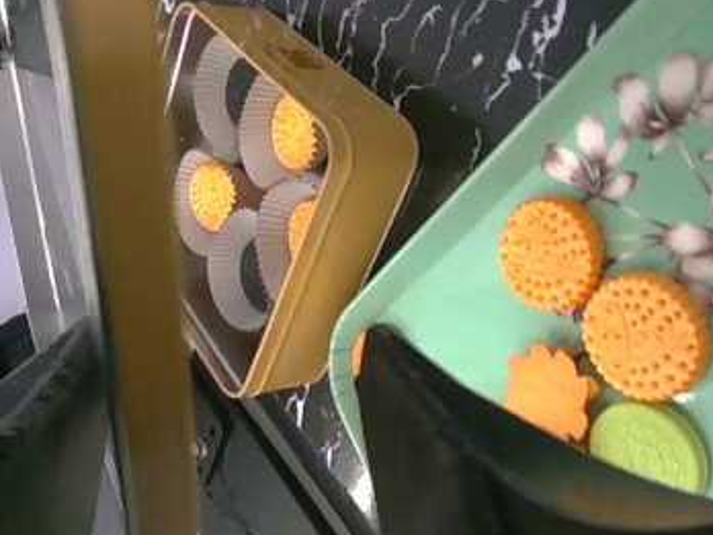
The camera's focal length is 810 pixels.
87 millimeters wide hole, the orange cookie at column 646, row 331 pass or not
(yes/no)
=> Yes
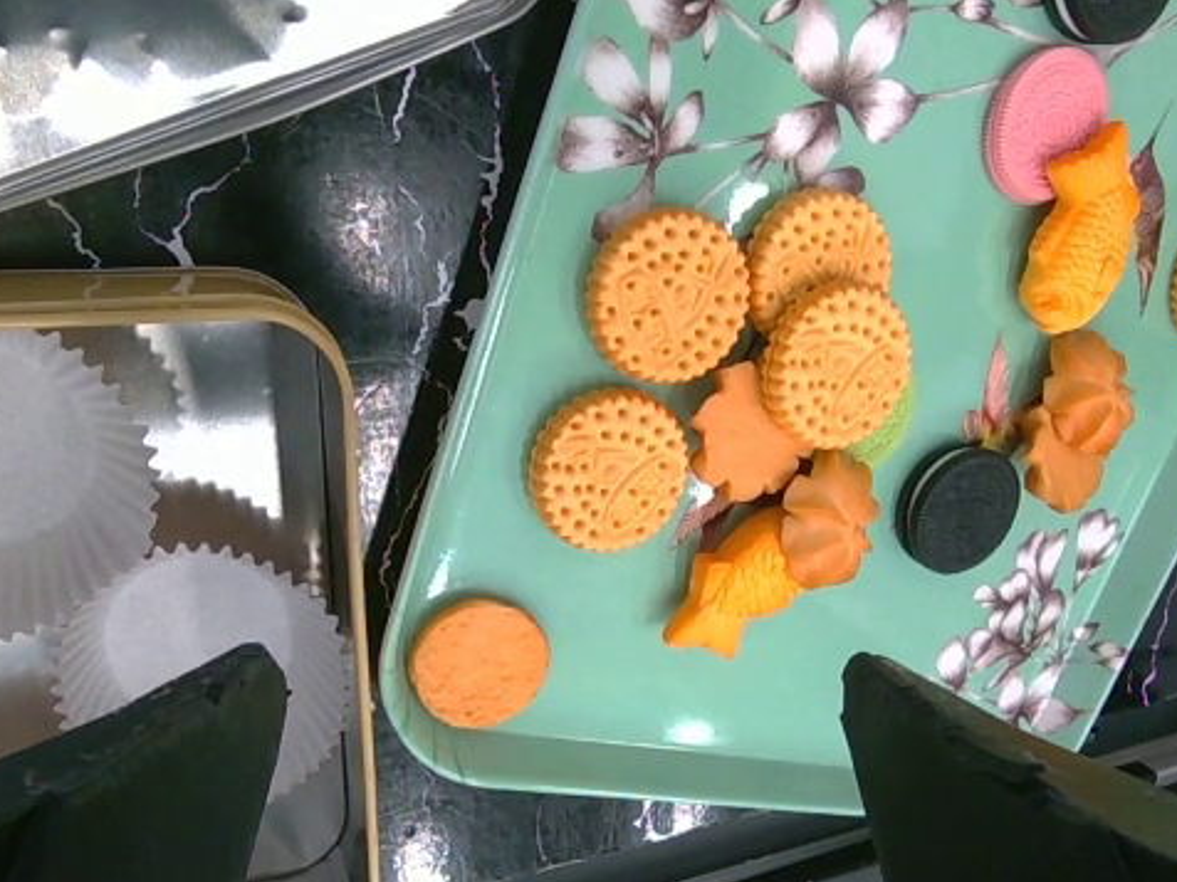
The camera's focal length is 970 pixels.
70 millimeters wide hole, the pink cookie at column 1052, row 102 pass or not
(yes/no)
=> Yes
